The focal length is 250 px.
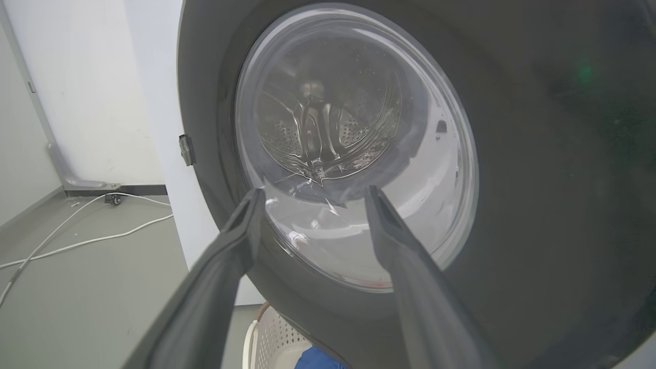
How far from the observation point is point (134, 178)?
103.7 cm

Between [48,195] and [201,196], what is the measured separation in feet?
3.176

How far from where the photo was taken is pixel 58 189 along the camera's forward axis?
0.963 metres

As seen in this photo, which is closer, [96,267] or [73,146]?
[96,267]

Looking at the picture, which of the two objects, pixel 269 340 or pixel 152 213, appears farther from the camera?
pixel 152 213

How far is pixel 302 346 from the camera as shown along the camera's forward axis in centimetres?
54.5

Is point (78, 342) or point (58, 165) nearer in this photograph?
point (78, 342)

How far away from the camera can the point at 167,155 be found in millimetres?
413

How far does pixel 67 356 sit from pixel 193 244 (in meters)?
0.390

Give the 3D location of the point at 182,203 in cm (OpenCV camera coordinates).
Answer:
(-26.4, 4.6, 46.0)

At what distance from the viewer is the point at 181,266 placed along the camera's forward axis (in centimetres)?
74.8

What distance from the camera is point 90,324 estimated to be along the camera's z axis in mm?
576

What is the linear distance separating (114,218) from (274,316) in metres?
0.837

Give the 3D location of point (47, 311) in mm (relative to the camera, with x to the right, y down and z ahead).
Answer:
(-705, 338, 592)

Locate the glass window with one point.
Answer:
[354, 143]

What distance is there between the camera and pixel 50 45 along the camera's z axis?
77.6cm

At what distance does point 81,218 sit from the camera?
922 millimetres

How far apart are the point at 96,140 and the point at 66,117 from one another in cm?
12.3
